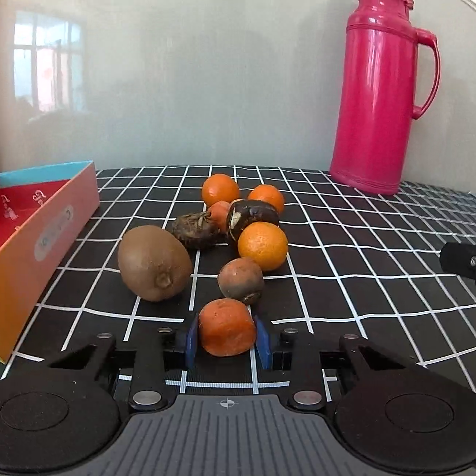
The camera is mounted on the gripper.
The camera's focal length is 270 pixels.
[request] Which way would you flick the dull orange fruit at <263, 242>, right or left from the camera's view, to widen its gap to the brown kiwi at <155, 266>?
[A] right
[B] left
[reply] A
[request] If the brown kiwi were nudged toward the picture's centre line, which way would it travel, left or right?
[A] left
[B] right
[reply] B
